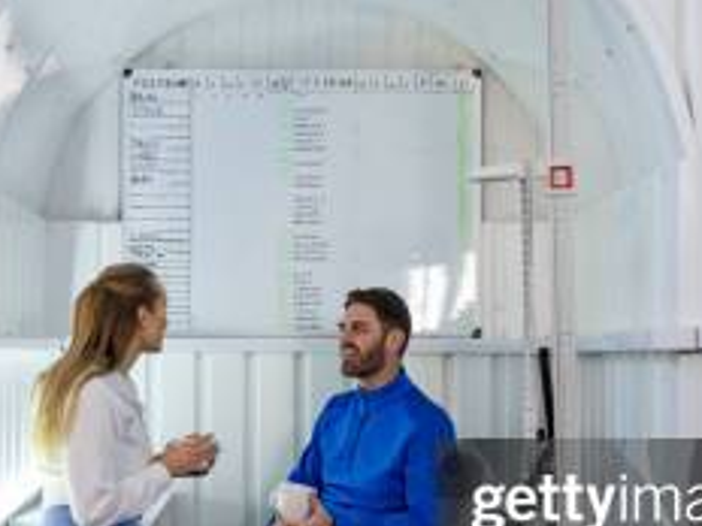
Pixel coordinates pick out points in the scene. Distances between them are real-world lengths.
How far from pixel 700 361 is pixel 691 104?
0.60 meters

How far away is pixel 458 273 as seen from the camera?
431cm

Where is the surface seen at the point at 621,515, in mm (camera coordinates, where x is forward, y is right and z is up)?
(3428, 752, -707)

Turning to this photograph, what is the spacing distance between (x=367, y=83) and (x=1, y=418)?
1739 millimetres

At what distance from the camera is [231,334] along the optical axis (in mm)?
4267

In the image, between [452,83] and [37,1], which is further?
[452,83]

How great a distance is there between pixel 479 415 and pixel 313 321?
0.66 m

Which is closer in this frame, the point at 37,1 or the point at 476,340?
the point at 37,1

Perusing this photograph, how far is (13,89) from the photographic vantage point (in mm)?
3361

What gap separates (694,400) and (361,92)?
190 cm

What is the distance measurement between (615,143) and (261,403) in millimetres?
1512

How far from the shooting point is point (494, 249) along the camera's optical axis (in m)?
4.34

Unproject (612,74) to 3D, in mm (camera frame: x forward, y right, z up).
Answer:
(3284, 682, 493)

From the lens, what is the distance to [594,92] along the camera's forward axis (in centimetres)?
351

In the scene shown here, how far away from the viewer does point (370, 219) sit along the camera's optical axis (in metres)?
4.33

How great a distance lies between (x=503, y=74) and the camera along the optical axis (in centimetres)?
422

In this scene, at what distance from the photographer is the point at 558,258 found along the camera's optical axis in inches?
111

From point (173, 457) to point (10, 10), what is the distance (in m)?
1.19

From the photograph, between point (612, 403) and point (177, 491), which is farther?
point (177, 491)

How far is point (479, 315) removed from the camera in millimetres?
4298

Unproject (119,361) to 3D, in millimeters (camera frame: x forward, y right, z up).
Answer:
(3033, -585, -249)
